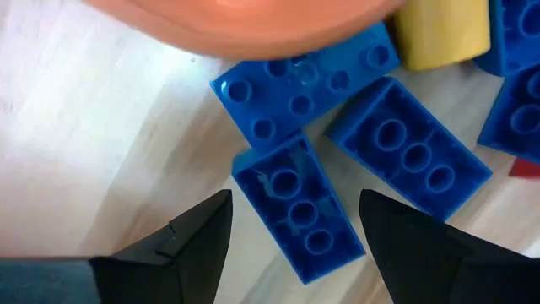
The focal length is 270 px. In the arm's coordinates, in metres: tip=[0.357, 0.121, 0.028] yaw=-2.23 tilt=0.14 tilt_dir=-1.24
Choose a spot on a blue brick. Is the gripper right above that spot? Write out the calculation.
Blue brick: pixel (300, 210)
Where the gripper would land: (297, 202)
Error right in the picture ≈ 0.002 m
Error up in the picture ≈ -0.004 m
Picture right, in the arm's axes = (cos(yaw), sin(yaw)) = (cos(-2.23), sin(-2.23)) = (-0.612, -0.790)
Picture up, in the arm's axes = (-sin(yaw), cos(yaw)) = (0.790, -0.612)
Move = error right × picture right + error up × picture up = 0.002 × (-0.612, -0.790) + (-0.004) × (0.790, -0.612) = (-0.004, 0.001) m
Goal = tip + move = (0.357, 0.121) + (-0.004, 0.001) = (0.353, 0.122) m
Length of the move = √((-0.004)² + 0.001²) = 0.004 m
Lined up (within 0.02 m)? 0.004 < 0.02, so yes
